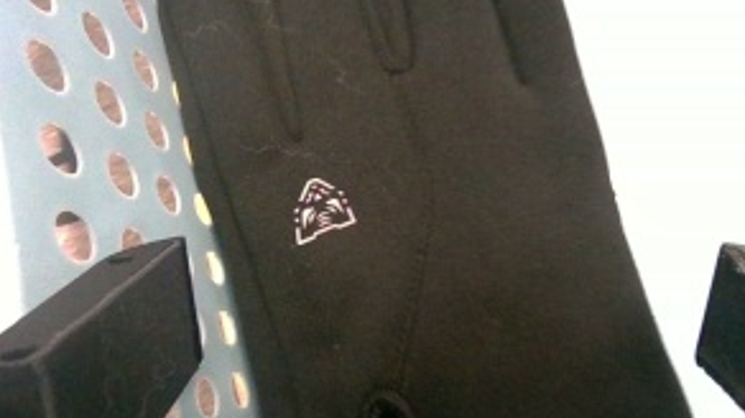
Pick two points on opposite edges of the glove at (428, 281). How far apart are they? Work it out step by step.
Physical size ≈ 8.4 cm
Edges: (242, 321), (624, 240)
Size in the image = √((624 - 242)² + (321 - 240)²) = 390 px
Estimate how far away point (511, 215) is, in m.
0.113
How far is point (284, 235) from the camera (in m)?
0.120
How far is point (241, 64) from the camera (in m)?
0.124
